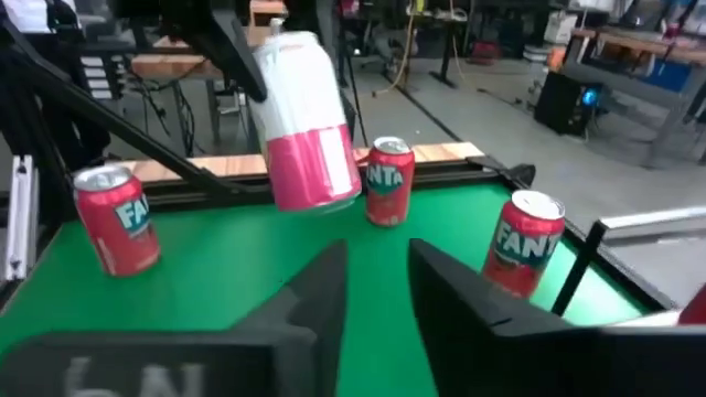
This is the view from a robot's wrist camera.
Pushing it away from the image centre, which direction does the green felt go: left or right?
A. right
B. left
B. left
If the robot kept only the right half of the image, would the green felt still be visible?
A. yes
B. no
B. no
